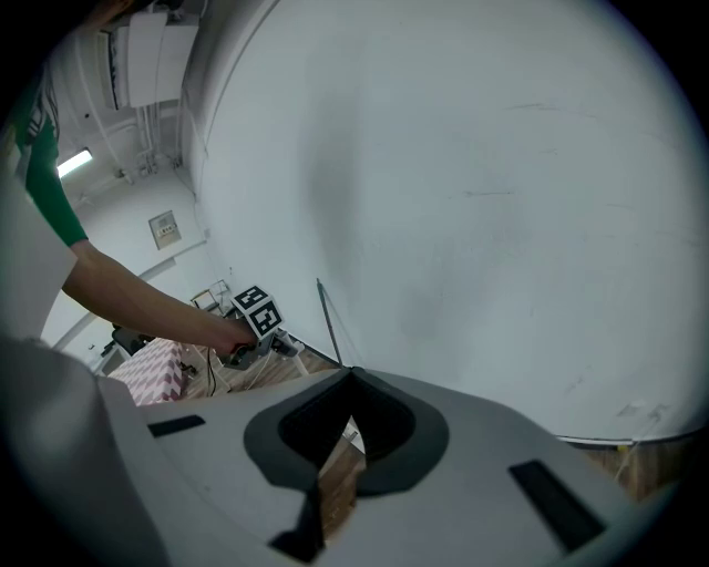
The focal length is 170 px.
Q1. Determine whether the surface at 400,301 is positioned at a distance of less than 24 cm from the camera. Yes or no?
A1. No.

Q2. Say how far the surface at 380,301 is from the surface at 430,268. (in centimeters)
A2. 23.9 cm.

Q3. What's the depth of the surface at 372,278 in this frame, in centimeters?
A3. 58.8 cm.

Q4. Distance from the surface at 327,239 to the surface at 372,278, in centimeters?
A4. 23.2 cm.

